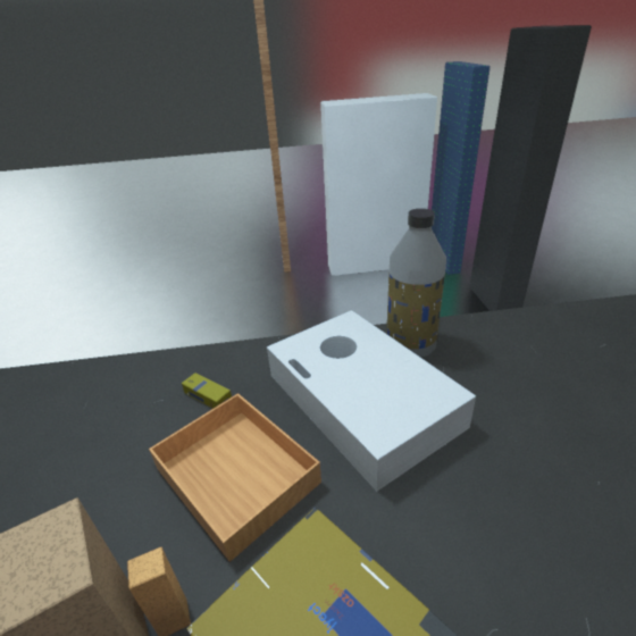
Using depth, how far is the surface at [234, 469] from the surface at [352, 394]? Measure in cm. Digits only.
14.4
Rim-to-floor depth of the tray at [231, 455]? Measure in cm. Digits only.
2.9
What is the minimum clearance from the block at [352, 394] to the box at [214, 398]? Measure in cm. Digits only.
6.0
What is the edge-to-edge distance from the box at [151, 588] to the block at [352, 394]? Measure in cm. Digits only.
18.5
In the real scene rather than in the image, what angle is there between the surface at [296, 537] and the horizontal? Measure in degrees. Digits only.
0
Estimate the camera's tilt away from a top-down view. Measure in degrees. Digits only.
56
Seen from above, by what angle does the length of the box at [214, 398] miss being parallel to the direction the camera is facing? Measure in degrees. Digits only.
53
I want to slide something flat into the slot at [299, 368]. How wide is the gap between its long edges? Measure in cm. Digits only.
1.1
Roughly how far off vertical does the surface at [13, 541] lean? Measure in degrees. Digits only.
90
